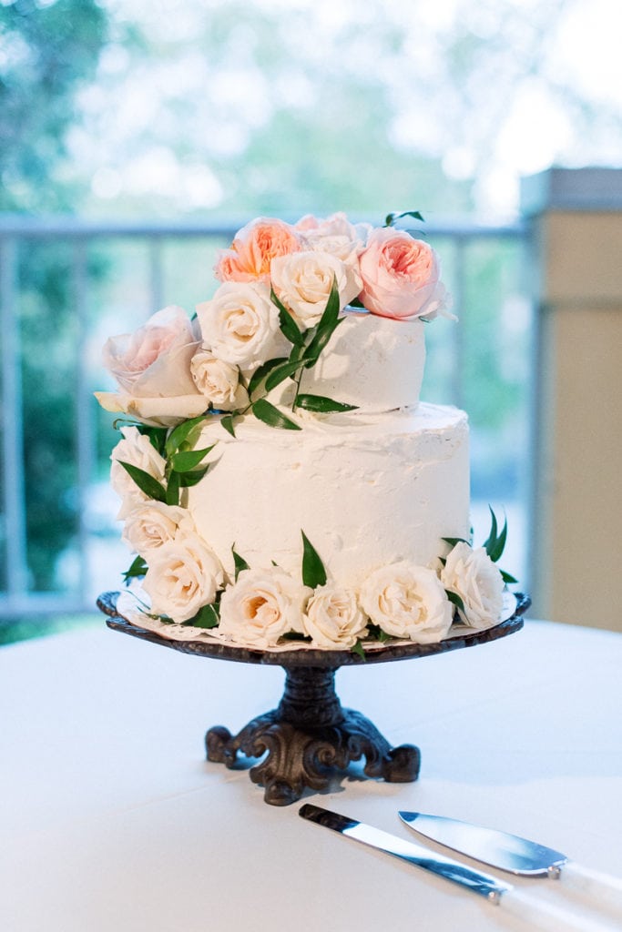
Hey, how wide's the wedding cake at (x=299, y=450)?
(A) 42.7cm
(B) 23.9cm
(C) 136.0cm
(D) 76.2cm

B

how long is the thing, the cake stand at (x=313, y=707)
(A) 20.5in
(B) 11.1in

B

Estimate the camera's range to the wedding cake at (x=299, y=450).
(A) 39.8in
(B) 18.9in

A

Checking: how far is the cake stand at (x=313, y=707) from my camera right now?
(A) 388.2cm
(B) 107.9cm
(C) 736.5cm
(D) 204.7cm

B

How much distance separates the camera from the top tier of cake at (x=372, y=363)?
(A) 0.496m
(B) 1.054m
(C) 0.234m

B

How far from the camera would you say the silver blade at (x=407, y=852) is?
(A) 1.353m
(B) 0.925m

B

